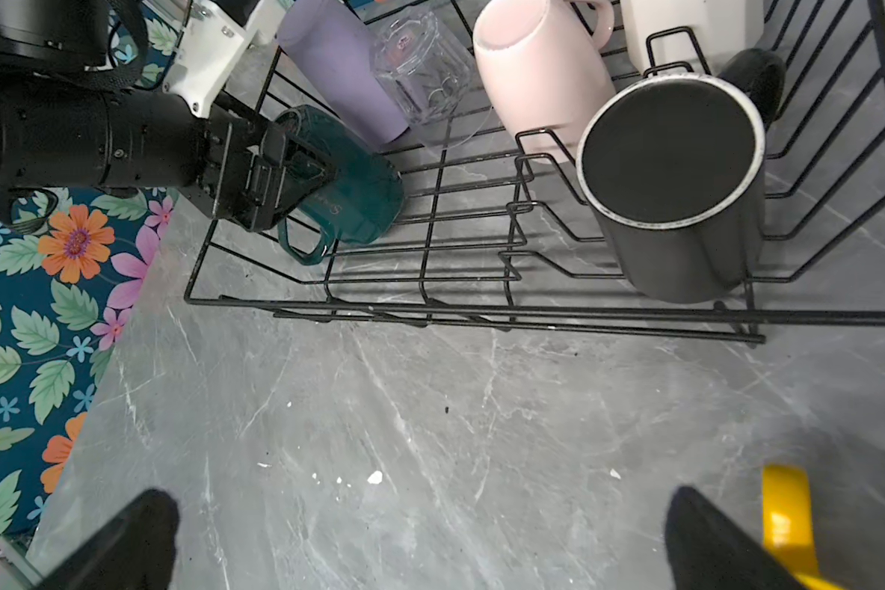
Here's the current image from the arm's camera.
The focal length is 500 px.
vertically in the picture, does the black mug seen at (672, 145) go down or up to reach the rack seen at (522, 254)?
Answer:
Down.
Tell me if the rack seen at (522, 254) is up or down from the pale pink mug seen at (537, 51) in this photo.
Answer:
Down.
The lilac tumbler seen at (323, 37) is the target. Which way does the rack seen at (522, 254) have to move in the image to reach it, right or left?
Answer:
Left.
The black mug seen at (672, 145) is fixed in place; which horizontal direction should the pale pink mug seen at (537, 51) be shifted to reach it?
Answer:
Right.
